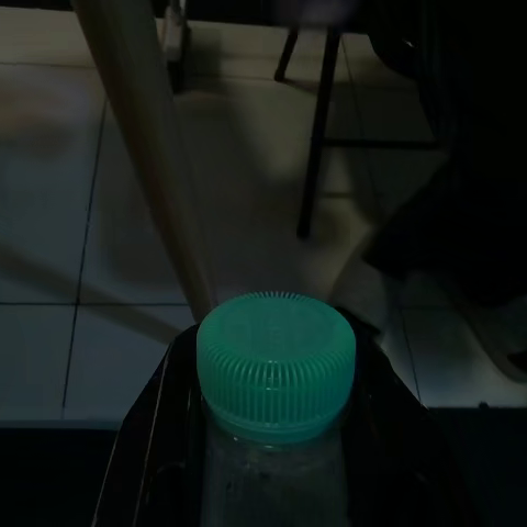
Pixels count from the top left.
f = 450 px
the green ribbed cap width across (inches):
1.0
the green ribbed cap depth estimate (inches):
2.5
